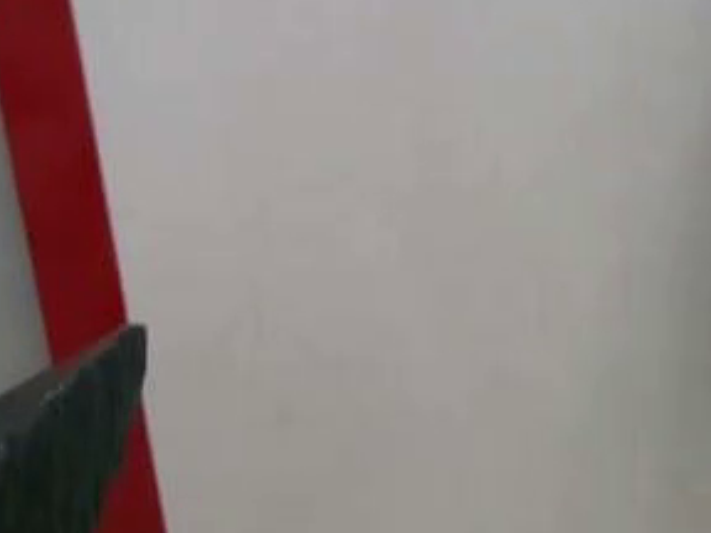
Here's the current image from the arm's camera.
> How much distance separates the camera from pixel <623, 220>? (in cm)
47.4
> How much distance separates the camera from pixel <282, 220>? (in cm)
52.4
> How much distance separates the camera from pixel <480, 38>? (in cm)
47.0
